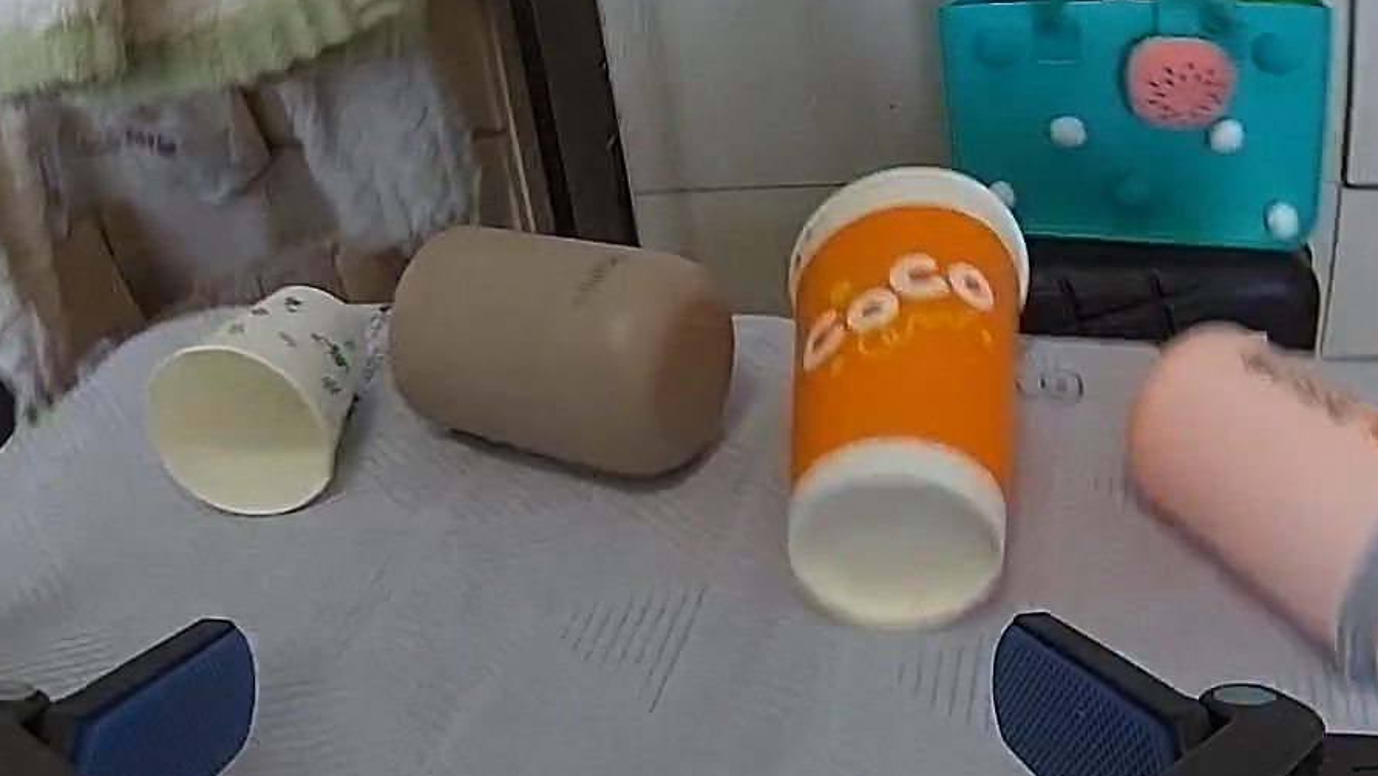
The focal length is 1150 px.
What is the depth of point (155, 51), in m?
0.762
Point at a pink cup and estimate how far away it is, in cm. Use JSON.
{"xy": [1303, 475], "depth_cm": 25.6}
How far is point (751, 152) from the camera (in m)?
1.056
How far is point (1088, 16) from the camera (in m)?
0.719
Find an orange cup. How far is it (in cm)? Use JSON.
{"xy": [898, 411], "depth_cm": 29.2}
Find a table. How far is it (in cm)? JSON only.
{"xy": [573, 682], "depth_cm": 30.5}
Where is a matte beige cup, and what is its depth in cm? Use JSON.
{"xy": [561, 374], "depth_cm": 35.8}
